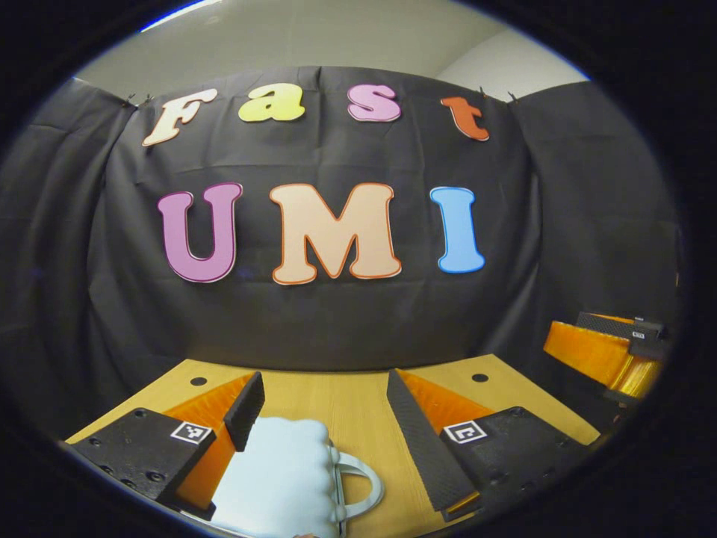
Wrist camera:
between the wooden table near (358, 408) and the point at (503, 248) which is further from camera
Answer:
point at (503, 248)
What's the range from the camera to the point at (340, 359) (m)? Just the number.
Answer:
0.649
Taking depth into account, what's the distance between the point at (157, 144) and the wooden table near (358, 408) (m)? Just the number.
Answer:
1.100
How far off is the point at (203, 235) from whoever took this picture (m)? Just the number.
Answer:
0.554
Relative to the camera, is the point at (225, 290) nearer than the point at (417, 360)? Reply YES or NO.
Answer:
YES
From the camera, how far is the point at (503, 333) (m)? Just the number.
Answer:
0.695
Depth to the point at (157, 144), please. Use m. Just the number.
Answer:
0.487
